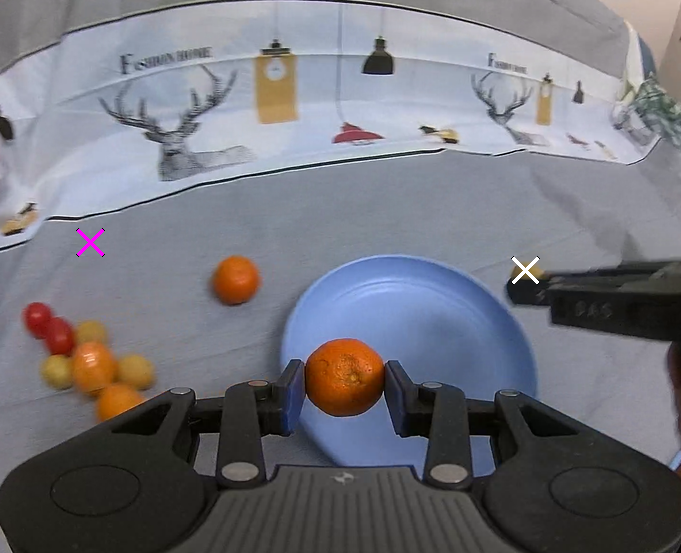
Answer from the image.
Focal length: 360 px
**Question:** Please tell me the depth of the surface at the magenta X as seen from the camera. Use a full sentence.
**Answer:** Relative to the camera, the surface at the magenta X sits at a depth of 30 centimeters.

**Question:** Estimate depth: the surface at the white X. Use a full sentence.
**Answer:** In this image, the depth of the surface at the white X is roughly 22 centimeters.

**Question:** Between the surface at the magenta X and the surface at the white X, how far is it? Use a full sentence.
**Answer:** The distance from the surface at the white X to the surface at the magenta X is 40 centimeters.

